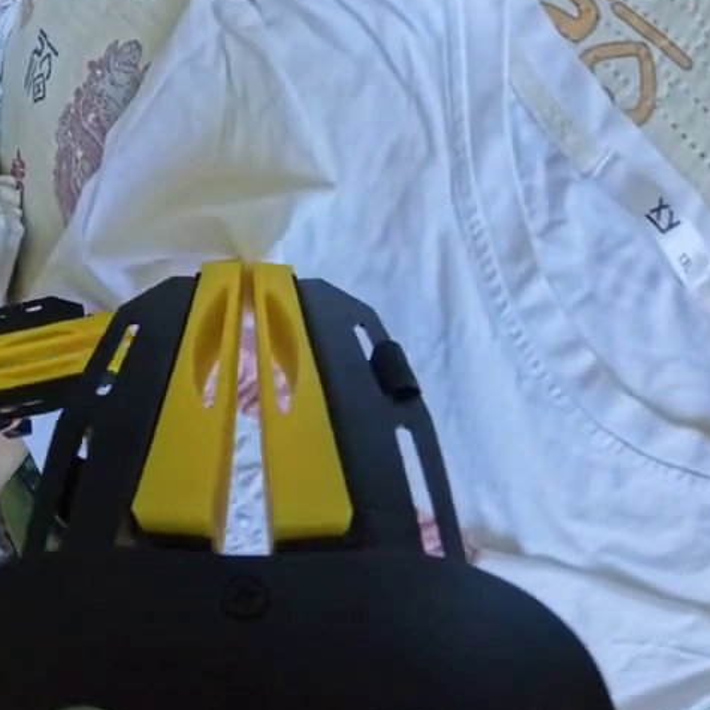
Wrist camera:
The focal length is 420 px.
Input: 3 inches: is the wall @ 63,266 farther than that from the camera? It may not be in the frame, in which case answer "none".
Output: none
Input: Is a white t-shirt in the frame?
Output: yes
Input: Depth of the surface at 501,559 from the viewer, in inches? Answer in a sentence.
Output: The camera is separated from the surface at 501,559 by 5.8 inches.
